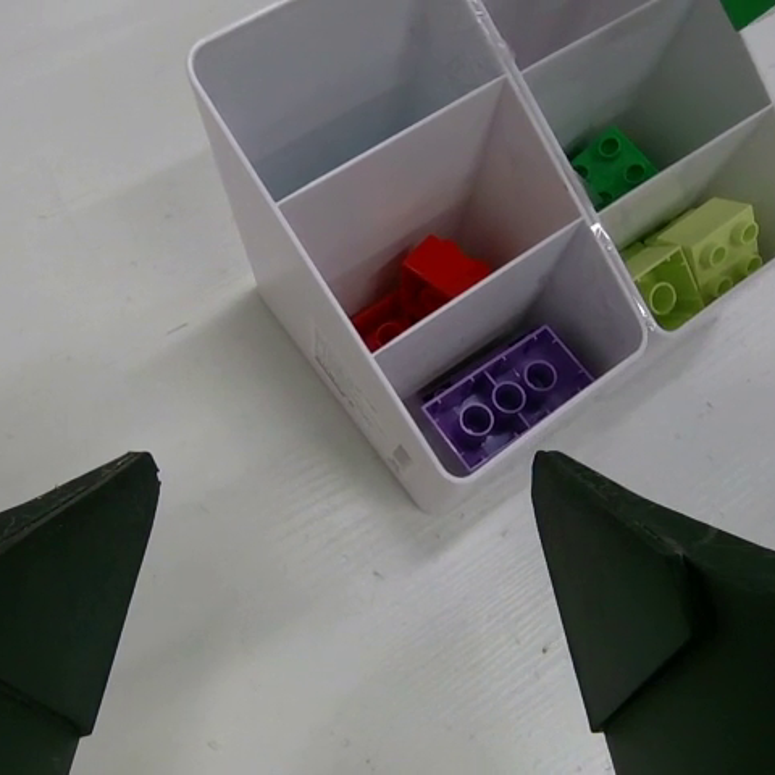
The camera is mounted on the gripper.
With a dark bar growing down from the image's top, would the purple brick at [483, 407] stay uncovered longer than the stored green brick at [717, 234]?
Yes
Moving a pointer rightward across the image, is the purple brick at [483, 407] reached after the stored green brick at [717, 234]?
No
If the gripper slid straight sideways into the purple brick at [483, 407], which side of the purple brick at [483, 407], as the camera sees it, would take the hit, left or right?
Left
